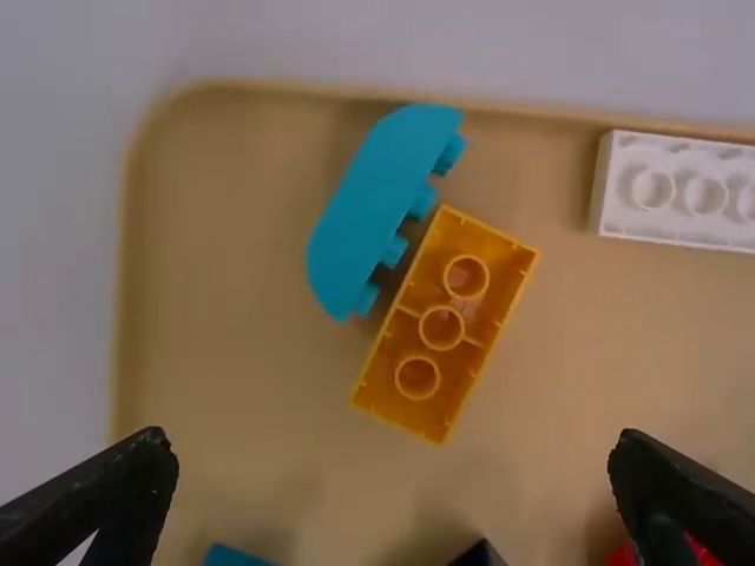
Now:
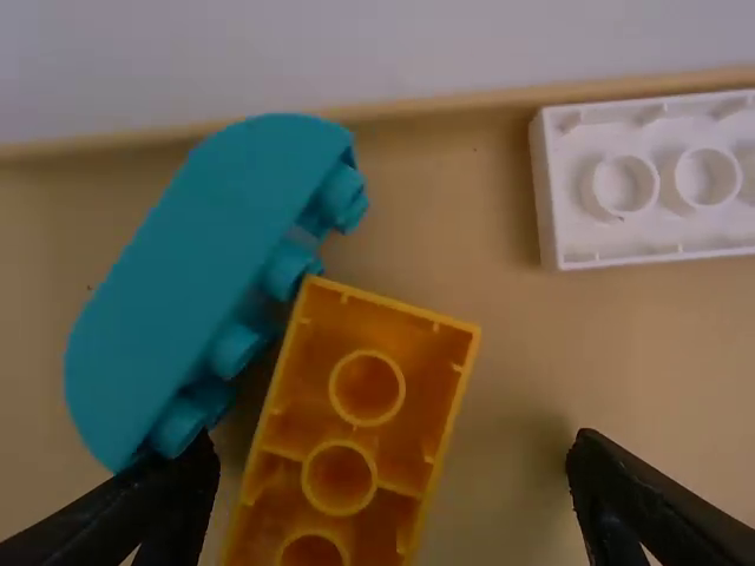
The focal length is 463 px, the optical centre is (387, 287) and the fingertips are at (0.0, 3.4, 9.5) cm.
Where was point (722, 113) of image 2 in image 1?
[725, 157]
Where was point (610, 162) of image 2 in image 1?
[647, 173]
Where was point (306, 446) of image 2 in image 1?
[424, 308]
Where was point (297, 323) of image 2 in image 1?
[432, 233]
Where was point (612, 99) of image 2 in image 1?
[659, 133]
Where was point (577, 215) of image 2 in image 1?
[618, 202]
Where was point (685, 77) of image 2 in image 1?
[710, 127]
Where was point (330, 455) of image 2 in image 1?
[437, 316]
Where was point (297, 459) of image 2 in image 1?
[417, 316]
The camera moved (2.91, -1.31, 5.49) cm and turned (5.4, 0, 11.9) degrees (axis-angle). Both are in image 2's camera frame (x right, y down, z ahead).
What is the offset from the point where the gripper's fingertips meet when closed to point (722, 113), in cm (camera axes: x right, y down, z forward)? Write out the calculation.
In image 1: (725, 157)
Lens distortion: small
With the camera's turn undone = (725, 157) rotated by (-5.4, 0, -11.9) degrees = (687, 138)
Parallax in x = 687 - 722 = -35 px
Pixels from centre = 687 - 387 = 300 px
Depth = (focal length * move right - pixels from centre * move ahead) / parallax = (463 * 2.91 - 300 * 5.49) / (-35) = (1347.33 - 1647) / (-35) = -299.67 / (-35) = 8.6 cm
Right of the camera = (x - centre x) * depth / focal length = (722 - 387) * 8.6 / 463 = 6.2 cm
Down from the camera = (y - centre y) * depth / focal length = (113 - 287) * 8.6 / 463 = -3.2 cm
From the fingertips = (right, down, depth) - fingertips = (6.2, -3.2, 8.6) - (0.0, 3.4, 9.5) = (6.2, -6.6, -0.9) cm
Between the fingers? no
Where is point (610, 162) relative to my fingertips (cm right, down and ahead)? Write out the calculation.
In image 1: (647, 173)
Lens distortion: small
With the camera's turn undone = (647, 173) rotated by (-5.4, 0, -11.9) degrees = (617, 169)
Parallax in x = 617 - 610 = 7 px, too small to triangulate
Estimated depth: about 9.3 cm
Right of the camera = (x - centre x) * depth / focal length = (610 - 387) * 9.3 / 463 = 4.5 cm
Down from the camera = (y - centre y) * depth / focal length = (162 - 287) * 9.3 / 463 = -2.5 cm
From the fingertips = (right, down, depth) - fingertips = (4.5, -2.5, 9.3) - (0.0, 3.4, 9.5) = (4.5, -5.9, -0.2) cm
Between the fingers? no
